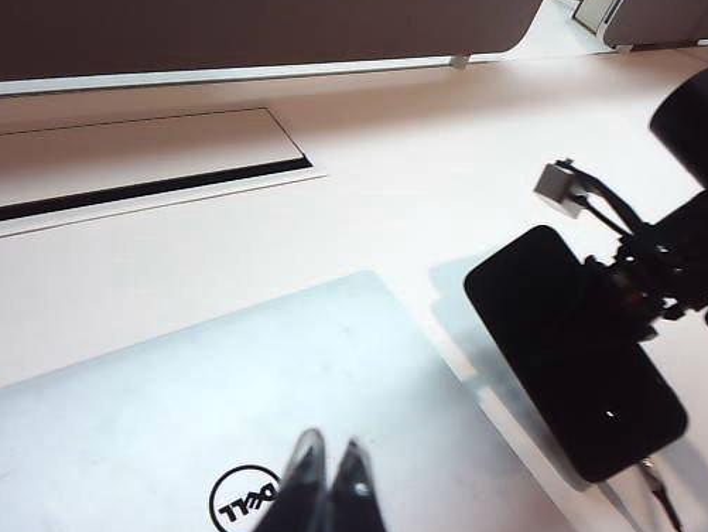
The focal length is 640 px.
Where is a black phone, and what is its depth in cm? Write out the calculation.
Position in the image: (598, 391)
Edge pixels: (523, 384), (610, 329)
Size in the image = √((610 − 523)² + (384 − 329)²) = 103 px
True size ≈ 6.9 cm
Depth = focal length × true size / size in the image = 640 × 6.9 / 103 = 42.9 cm
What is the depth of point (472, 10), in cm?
76.8
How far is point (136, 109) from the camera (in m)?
0.571
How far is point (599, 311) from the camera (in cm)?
41.1
